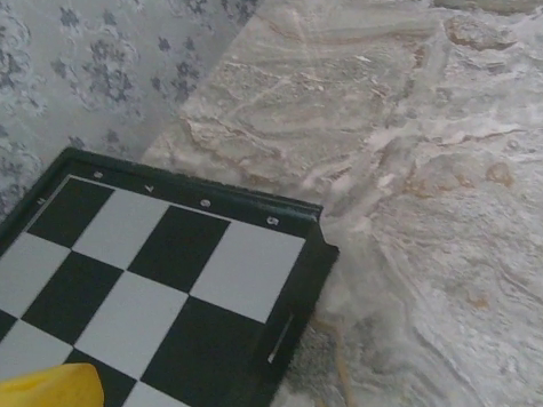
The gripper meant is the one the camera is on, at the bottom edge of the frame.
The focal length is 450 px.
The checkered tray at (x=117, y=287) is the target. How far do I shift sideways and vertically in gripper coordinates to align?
9.6cm to the left, 4.7cm down
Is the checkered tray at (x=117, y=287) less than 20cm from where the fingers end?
yes
